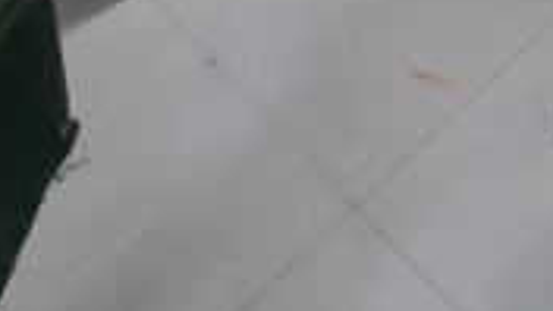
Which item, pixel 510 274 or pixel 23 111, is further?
pixel 510 274

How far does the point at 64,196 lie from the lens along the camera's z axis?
5.97 inches

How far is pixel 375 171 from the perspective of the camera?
0.539ft

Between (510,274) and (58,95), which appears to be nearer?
(58,95)

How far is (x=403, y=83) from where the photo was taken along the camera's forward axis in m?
0.175

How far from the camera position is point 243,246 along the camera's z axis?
153mm

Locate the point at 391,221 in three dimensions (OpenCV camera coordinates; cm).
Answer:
(2.6, 1.5, 16.0)

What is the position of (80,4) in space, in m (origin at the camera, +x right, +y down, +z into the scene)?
(-0.050, -0.039, 0.171)

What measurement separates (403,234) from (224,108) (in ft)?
0.168

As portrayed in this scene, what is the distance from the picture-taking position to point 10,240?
0.086 metres

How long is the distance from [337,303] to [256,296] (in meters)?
0.018

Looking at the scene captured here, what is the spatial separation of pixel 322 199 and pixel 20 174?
0.083m

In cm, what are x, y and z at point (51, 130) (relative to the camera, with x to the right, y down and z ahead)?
(-3.3, -0.4, 10.0)

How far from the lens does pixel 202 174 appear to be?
0.158m

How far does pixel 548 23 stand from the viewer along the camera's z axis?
19.0cm

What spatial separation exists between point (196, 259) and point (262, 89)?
4.5 centimetres

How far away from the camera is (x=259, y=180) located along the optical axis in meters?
0.159

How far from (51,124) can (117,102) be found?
0.063 m

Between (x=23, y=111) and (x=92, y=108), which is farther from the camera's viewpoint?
(x=92, y=108)

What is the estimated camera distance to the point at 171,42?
171mm

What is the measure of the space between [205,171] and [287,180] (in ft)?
0.062
